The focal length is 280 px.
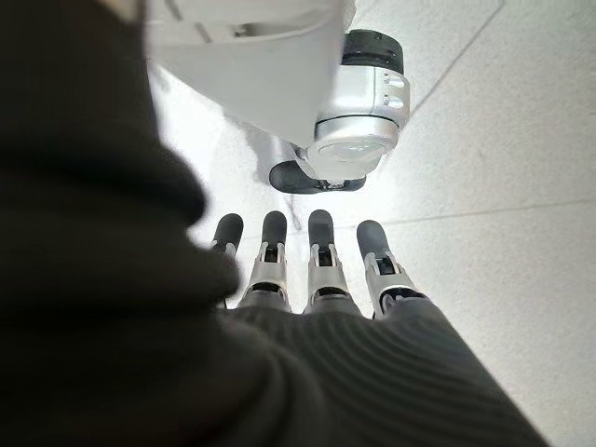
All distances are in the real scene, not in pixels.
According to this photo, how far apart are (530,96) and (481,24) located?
133 millimetres

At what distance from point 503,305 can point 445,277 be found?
0.337 feet

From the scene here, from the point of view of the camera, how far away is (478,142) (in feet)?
1.457

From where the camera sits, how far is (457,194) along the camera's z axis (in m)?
0.464

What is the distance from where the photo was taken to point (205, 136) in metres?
0.540

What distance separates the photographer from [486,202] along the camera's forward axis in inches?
17.93

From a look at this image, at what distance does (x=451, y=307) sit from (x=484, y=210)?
179mm

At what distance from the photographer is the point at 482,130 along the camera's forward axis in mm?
439

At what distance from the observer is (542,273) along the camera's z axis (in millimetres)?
449

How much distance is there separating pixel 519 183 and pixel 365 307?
0.325 meters

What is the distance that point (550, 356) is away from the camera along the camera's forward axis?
46.1 centimetres

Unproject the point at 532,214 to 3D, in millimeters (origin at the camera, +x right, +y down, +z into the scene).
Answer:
(418, -18, 440)

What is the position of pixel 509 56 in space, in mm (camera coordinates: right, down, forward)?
(362, -258, 413)

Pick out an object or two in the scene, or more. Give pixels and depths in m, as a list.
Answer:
- tiled floor (502, 168): 0.441 m

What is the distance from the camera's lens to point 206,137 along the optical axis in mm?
539
